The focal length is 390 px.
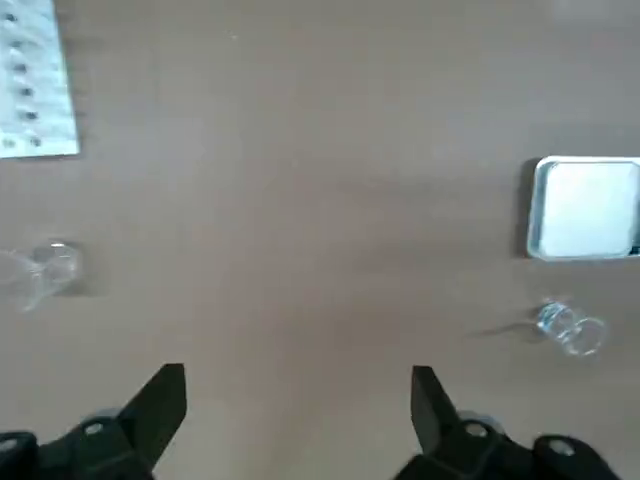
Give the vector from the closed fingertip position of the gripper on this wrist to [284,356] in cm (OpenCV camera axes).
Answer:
(-4.8, 11.9, 43.6)

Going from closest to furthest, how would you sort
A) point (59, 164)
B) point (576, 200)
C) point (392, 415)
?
point (59, 164) → point (576, 200) → point (392, 415)

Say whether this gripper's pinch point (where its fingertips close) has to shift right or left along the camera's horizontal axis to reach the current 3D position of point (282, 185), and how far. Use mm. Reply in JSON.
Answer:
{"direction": "left", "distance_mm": 46}

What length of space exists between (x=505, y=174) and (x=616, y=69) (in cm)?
20.9

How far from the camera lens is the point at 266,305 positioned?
573 millimetres

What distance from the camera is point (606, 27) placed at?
0.532m

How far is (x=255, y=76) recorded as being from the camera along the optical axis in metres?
0.507

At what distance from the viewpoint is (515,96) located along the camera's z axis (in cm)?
54.1

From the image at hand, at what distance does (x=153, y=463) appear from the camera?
0.377ft

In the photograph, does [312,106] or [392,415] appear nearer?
[312,106]

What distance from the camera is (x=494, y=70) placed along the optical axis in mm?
531

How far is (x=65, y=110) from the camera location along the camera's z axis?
49.1 centimetres

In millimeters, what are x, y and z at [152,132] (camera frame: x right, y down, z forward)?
(-224, -150, 510)

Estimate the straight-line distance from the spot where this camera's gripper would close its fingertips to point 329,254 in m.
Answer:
0.412

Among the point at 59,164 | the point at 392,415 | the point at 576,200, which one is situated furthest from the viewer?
the point at 392,415

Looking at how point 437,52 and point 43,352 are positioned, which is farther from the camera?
point 43,352

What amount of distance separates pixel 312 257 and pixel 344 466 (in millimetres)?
363

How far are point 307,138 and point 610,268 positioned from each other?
516mm

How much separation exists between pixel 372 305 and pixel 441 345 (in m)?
0.133

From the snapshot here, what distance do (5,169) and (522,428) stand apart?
876mm

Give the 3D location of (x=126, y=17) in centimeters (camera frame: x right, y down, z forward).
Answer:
(-24.4, -28.5, 48.0)

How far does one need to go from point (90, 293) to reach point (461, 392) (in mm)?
589

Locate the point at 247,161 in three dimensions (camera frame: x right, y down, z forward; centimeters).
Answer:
(-10.1, -11.5, 52.8)

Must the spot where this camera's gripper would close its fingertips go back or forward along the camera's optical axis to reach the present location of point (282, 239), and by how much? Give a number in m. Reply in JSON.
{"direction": "forward", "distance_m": 0.399}

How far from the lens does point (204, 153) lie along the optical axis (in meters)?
0.522

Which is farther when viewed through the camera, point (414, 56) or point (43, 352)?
point (43, 352)

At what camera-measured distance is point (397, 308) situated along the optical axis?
0.592 meters
